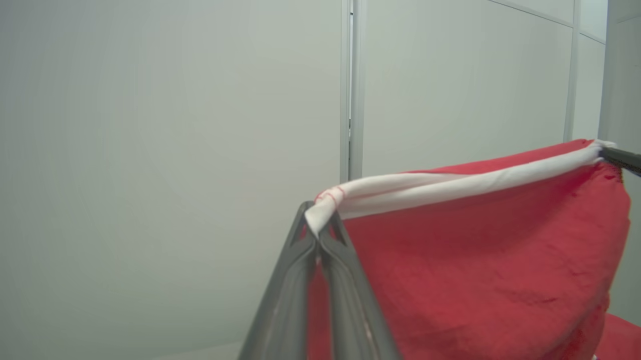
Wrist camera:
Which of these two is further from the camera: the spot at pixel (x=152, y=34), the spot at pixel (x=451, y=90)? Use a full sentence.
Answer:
Out of the spot at pixel (x=152, y=34) and the spot at pixel (x=451, y=90), the one further from the camera is the spot at pixel (x=451, y=90).
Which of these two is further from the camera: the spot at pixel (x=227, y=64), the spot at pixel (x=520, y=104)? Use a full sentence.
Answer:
Out of the spot at pixel (x=227, y=64) and the spot at pixel (x=520, y=104), the one further from the camera is the spot at pixel (x=520, y=104).
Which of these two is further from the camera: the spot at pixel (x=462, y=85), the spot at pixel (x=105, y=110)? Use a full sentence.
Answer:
Out of the spot at pixel (x=462, y=85) and the spot at pixel (x=105, y=110), the one further from the camera is the spot at pixel (x=462, y=85).
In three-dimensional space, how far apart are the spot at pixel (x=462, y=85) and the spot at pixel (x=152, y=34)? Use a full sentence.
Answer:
Taking depth into account, the spot at pixel (x=462, y=85) and the spot at pixel (x=152, y=34) are 34.4 inches apart.
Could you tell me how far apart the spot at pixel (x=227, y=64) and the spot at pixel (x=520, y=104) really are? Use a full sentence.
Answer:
A straight line from the spot at pixel (x=227, y=64) to the spot at pixel (x=520, y=104) would be 39.6 inches long.
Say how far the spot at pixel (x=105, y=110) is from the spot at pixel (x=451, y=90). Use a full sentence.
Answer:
The distance from the spot at pixel (x=105, y=110) to the spot at pixel (x=451, y=90) is 36.5 inches.
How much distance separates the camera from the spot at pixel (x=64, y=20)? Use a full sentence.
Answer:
The camera sees the spot at pixel (x=64, y=20) at a depth of 17.7 inches.
